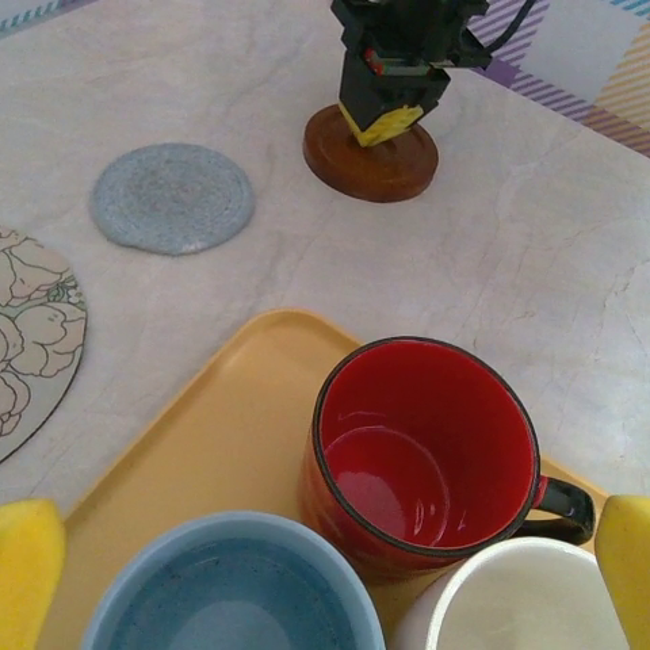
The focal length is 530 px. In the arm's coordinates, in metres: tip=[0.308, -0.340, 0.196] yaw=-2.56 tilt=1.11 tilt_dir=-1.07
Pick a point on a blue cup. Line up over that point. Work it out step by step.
Blue cup: pixel (232, 581)
Going straight down, the gripper lands at: (267, 643)
Gap right in the image ~ -0.017 m
Gap up in the image ~ 0.023 m
Image right, in the arm's axes = (cos(yaw), sin(yaw)) = (cos(-2.56), sin(-2.56)) = (-0.836, -0.549)
Image up, in the arm's axes = (-sin(yaw), cos(yaw)) = (0.549, -0.836)
Move = gap right * image right + gap up * image up = -0.017 * (-0.836, -0.549) + 0.023 * (0.549, -0.836) = (0.027, -0.010) m
New position = tip + move = (0.308, -0.340) + (0.027, -0.010) = (0.335, -0.350) m
Length of the move = sqrt(0.027**2 + (-0.010)**2) = 0.029 m
Already lined up (within 0.02 m)? 0.029 >= 0.02, so no
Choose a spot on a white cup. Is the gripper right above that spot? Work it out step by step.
White cup: pixel (530, 592)
Going straight down, the gripper lands at: (267, 643)
Gap right in the image ~ 0.092 m
Gap up in the image ~ 0.010 m
Image right, in the arm's axes = (cos(yaw), sin(yaw)) = (cos(-2.56), sin(-2.56)) = (-0.836, -0.549)
Image up, in the arm's axes = (-sin(yaw), cos(yaw)) = (0.549, -0.836)
Move = gap right * image right + gap up * image up = 0.092 * (-0.836, -0.549) + 0.010 * (0.549, -0.836) = (-0.071, -0.059) m
New position = tip + move = (0.308, -0.340) + (-0.071, -0.059) = (0.237, -0.399) m
Length of the move = sqrt((-0.071)**2 + (-0.059)**2) = 0.092 m
Lined up (within 0.02 m)? 0.092 >= 0.02, so no
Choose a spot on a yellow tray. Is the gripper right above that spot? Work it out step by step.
Yellow tray: pixel (222, 447)
Going straight down, the gripper lands at: (267, 643)
Gap right in the image ~ -0.028 m
Gap up in the image ~ 0.088 m
Image right, in the arm's axes = (cos(yaw), sin(yaw)) = (cos(-2.56), sin(-2.56)) = (-0.836, -0.549)
Image up, in the arm's axes = (-sin(yaw), cos(yaw)) = (0.549, -0.836)
Move = gap right * image right + gap up * image up = -0.028 * (-0.836, -0.549) + 0.088 * (0.549, -0.836) = (0.072, -0.058) m
New position = tip + move = (0.308, -0.340) + (0.072, -0.058) = (0.380, -0.398) m
Length of the move = sqrt(0.072**2 + (-0.058)**2) = 0.092 m
Lined up (within 0.02 m)? 0.092 >= 0.02, so no
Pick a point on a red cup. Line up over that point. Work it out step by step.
Red cup: pixel (421, 474)
Going straight down, the gripper lands at: (267, 643)
Gap right in the image ~ 0.074 m
Gap up in the image ~ 0.077 m
Image right, in the arm's axes = (cos(yaw), sin(yaw)) = (cos(-2.56), sin(-2.56)) = (-0.836, -0.549)
Image up, in the arm's axes = (-sin(yaw), cos(yaw)) = (0.549, -0.836)
Move = gap right * image right + gap up * image up = 0.074 * (-0.836, -0.549) + 0.077 * (0.549, -0.836) = (-0.020, -0.105) m
New position = tip + move = (0.308, -0.340) + (-0.020, -0.105) = (0.288, -0.445) m
Length of the move = sqrt((-0.020)**2 + (-0.105)**2) = 0.107 m
Already lined up (within 0.02 m)? 0.107 >= 0.02, so no
